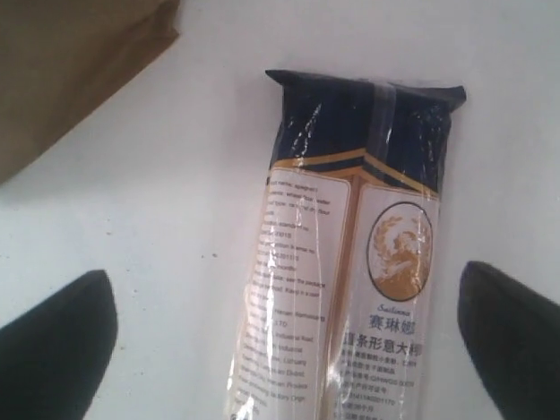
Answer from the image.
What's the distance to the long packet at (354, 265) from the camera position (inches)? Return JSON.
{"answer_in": 7.6}

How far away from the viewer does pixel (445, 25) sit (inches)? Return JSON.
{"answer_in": 9.5}

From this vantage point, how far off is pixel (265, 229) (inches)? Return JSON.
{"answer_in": 7.8}

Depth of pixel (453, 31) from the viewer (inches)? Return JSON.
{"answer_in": 9.5}

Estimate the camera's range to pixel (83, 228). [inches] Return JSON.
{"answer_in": 9.0}

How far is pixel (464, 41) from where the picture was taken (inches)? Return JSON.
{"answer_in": 9.4}

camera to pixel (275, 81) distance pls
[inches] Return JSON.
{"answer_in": 9.4}

